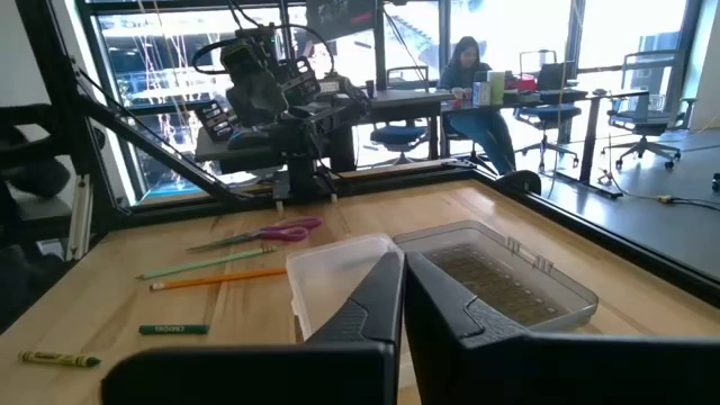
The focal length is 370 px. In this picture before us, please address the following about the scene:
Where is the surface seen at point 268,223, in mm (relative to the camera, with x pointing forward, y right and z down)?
(643, -172, 36)

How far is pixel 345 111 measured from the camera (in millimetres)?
841

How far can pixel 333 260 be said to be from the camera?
1.515 feet

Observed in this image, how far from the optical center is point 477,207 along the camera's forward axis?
64.6cm

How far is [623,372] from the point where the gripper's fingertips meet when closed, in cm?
7.5

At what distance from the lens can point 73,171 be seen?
62.5 centimetres

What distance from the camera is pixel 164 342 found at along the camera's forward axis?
0.366 metres

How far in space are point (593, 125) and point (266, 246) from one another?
320.7cm

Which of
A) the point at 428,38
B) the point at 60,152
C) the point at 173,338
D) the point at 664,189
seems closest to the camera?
the point at 173,338

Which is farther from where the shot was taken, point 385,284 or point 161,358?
point 385,284

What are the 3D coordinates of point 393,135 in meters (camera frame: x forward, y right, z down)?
(3.327, 0.247, -0.611)

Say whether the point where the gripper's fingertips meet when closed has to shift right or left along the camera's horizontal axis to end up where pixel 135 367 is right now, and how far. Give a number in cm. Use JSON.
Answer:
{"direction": "left", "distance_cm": 3.3}

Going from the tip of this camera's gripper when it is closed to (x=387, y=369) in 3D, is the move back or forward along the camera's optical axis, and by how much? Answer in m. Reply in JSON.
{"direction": "back", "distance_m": 0.073}

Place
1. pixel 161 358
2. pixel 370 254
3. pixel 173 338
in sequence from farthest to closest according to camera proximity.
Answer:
1. pixel 370 254
2. pixel 173 338
3. pixel 161 358

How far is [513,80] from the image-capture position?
250.4 cm

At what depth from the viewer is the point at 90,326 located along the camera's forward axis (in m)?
0.397

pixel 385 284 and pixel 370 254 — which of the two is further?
pixel 370 254

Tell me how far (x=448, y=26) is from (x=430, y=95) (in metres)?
2.753

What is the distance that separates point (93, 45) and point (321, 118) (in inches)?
131.55

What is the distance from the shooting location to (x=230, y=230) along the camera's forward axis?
2.039 ft

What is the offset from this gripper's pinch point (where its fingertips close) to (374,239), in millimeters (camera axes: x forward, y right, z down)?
(361, 0, 28)

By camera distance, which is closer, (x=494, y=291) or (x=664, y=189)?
(x=494, y=291)

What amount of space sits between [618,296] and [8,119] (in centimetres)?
96.3

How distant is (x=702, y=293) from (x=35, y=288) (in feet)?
2.594

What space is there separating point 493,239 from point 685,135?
465.0 cm

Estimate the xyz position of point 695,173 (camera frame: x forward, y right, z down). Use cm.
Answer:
(310.8, 283.6, -24.9)

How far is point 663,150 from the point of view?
11.486ft
